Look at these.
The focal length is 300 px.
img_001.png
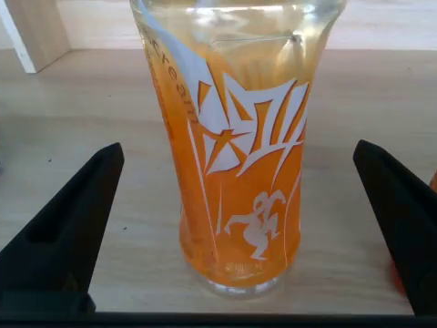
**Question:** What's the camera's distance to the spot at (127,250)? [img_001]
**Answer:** approx. 8.2 in

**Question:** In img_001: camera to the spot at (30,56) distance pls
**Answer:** approx. 18.0 in

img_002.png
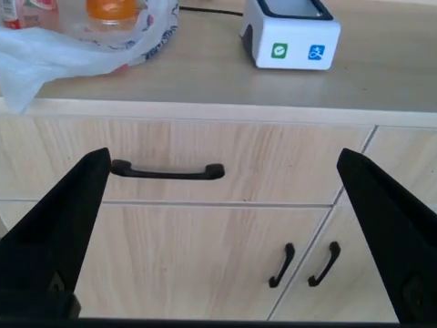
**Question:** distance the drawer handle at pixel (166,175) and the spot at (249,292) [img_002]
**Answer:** approx. 14.3 in

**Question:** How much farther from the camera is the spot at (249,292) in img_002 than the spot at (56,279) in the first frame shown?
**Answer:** 20.6 in

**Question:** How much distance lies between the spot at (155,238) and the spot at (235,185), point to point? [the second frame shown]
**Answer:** approx. 6.3 in

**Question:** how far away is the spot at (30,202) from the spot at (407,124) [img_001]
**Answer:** approx. 14.3 in

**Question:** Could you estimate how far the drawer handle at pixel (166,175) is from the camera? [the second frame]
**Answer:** approx. 13.8 in

